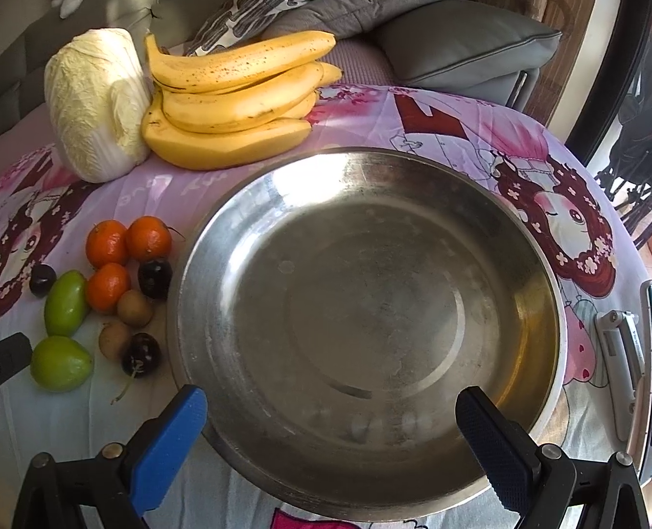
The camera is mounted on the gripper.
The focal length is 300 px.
range to the spot at pixel 398,88 (mm): 381
depth gap the spot at pixel 317,68 vs the bowl at pixel 235,209 (mm): 70
distance camera to the spot at pixel 273,387 (mm): 152
the spot at pixel 151,96 observed depth (mm): 235
closer to camera (the spot at pixel 192,514 vs the spot at pixel 305,275): spot at pixel 192,514
the spot at pixel 295,480 depth (from camera) (mm): 104
